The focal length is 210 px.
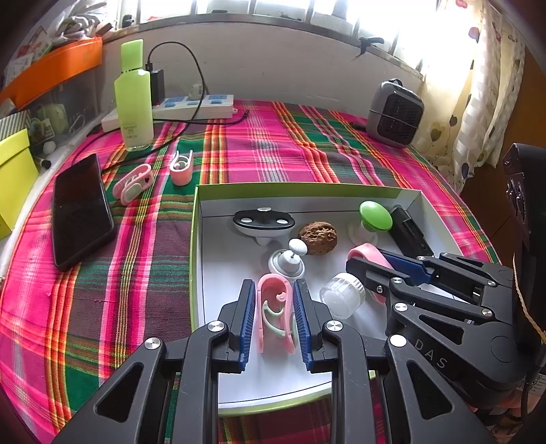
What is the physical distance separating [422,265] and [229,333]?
5.25 inches

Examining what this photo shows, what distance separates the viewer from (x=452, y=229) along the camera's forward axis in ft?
0.750

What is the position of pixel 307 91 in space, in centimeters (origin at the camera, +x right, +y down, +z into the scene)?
(9.1, -37.1, 46.2)

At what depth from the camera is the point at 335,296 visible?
12.2 centimetres

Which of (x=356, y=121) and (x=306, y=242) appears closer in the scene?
(x=306, y=242)

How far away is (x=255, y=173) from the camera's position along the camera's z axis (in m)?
0.218

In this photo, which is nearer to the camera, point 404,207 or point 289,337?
point 289,337

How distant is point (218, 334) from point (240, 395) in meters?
0.059

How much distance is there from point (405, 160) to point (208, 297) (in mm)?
413

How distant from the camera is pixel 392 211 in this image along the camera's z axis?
0.616ft

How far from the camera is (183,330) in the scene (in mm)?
114

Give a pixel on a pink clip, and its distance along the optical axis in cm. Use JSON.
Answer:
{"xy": [275, 311], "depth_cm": 11.9}

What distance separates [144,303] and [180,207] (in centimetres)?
9.0

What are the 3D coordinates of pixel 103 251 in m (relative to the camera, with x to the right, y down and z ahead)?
(-0.142, 0.016, 0.134)

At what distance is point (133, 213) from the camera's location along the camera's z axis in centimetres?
16.2

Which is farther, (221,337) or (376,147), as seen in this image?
(376,147)

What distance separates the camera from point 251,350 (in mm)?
113

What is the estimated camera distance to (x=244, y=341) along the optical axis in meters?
0.074
